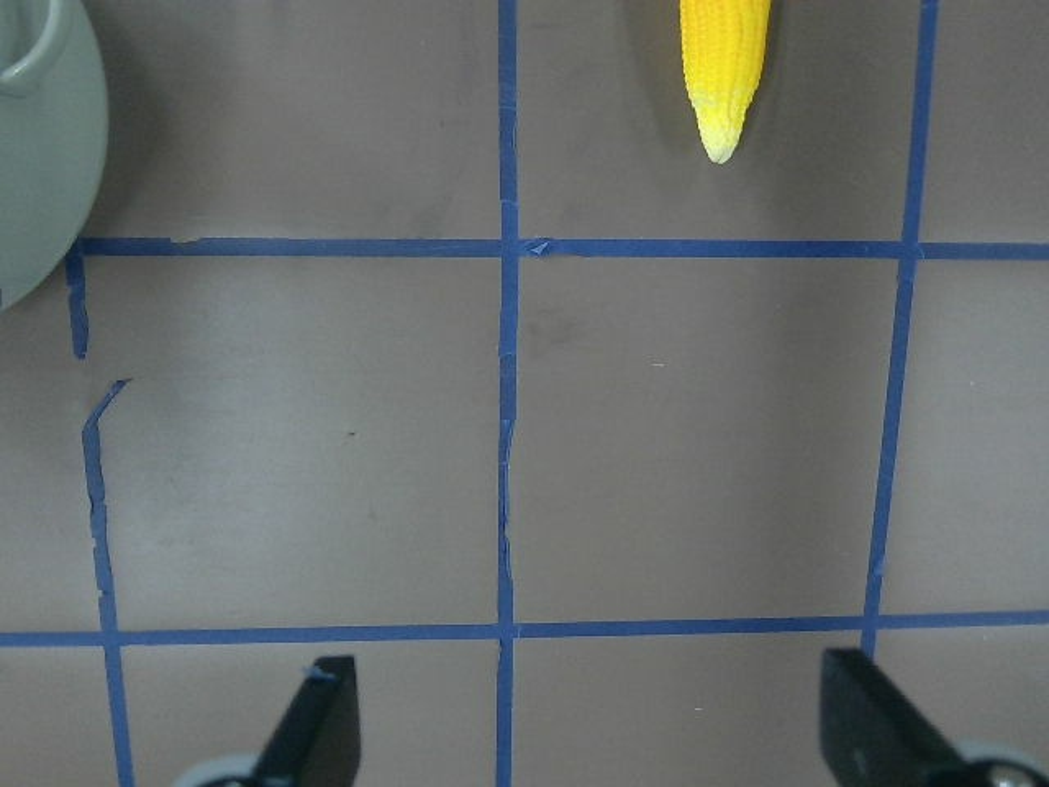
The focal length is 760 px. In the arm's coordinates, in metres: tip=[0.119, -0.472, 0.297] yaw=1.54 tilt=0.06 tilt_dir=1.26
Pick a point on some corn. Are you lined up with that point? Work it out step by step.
Corn: pixel (723, 31)
Going straight down, the gripper lands at: (522, 427)
Offset right in the picture ≈ 0.103 m
Offset up in the picture ≈ 0.208 m
Picture right, in the arm's axes = (cos(yaw), sin(yaw)) = (cos(1.54), sin(1.54)) = (0.031, 1.000)
Picture up, in the arm's axes = (-sin(yaw), cos(yaw)) = (-1.000, 0.031)
Move = offset right × picture right + offset up × picture up = 0.103 × (0.031, 1.000) + 0.208 × (-1.000, 0.031) = (-0.205, 0.109) m
Goal = tip + move = (0.119, -0.472) + (-0.205, 0.109) = (-0.086, -0.363) m
Length of the move = √((-0.205)² + 0.109²) = 0.232 m
Lined up (within 0.02 m)? 0.232 ≥ 0.02, so no
